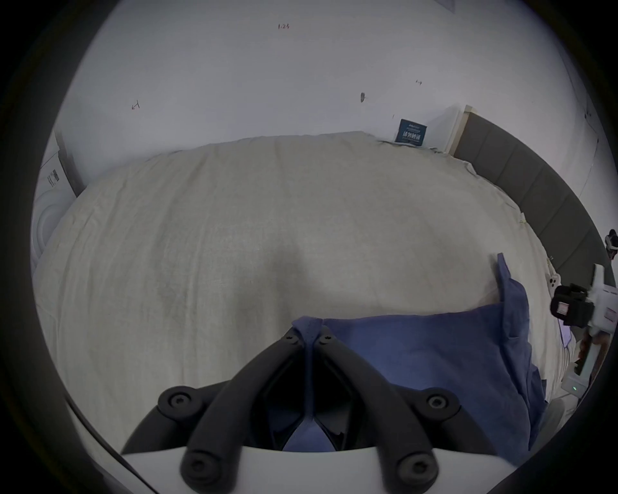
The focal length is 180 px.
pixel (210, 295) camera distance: 7.8 inches
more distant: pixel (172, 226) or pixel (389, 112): pixel (389, 112)
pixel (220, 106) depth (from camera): 20.5 inches
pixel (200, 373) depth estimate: 5.6 inches
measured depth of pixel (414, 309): 8.2 inches
